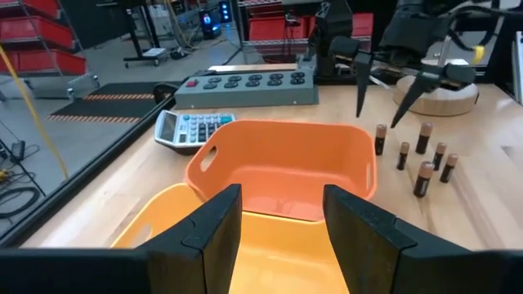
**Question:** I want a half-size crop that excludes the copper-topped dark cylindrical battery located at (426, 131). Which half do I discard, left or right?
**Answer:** Right.

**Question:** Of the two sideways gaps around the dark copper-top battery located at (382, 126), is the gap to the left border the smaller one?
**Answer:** No.

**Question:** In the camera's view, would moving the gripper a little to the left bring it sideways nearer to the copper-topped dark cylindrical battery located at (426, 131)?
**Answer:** No.

